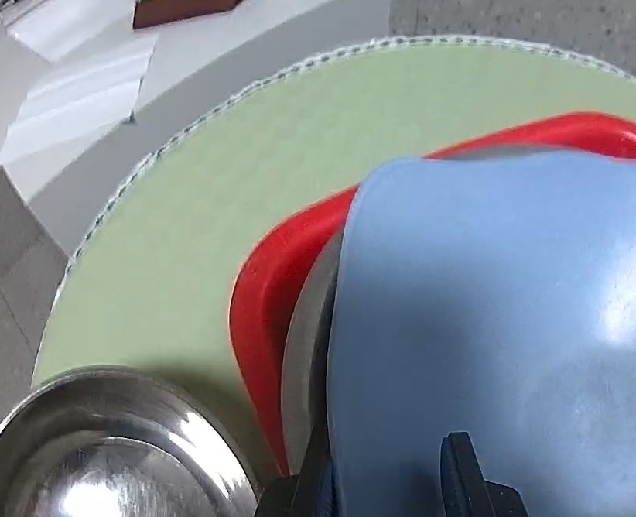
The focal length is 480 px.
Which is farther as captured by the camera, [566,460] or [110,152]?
[110,152]

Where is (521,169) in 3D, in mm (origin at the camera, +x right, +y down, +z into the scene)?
(80, -38, 175)

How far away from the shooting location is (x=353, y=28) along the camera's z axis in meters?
0.78

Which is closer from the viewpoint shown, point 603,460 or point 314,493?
point 314,493

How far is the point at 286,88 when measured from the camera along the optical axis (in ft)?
1.40

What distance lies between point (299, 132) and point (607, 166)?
0.857 feet

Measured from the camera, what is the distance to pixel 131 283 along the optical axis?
323 mm

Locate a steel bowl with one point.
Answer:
(109,479)

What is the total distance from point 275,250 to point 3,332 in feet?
4.90

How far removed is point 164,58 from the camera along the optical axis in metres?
0.65

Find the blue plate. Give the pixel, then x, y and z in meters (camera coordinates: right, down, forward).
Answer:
(581, 340), at (0.115, 0.034, 0.184)

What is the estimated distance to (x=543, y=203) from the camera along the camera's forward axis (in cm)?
18.0

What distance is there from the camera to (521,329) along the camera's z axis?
0.18 metres

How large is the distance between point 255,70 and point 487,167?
1.988 ft

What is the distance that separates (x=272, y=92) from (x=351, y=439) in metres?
0.38

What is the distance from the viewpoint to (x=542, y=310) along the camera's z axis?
0.611ft

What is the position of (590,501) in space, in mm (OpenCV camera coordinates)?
(108, 96, 149)

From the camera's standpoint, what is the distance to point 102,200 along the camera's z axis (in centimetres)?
63.1

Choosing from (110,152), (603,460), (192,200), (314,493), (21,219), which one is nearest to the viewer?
(314,493)
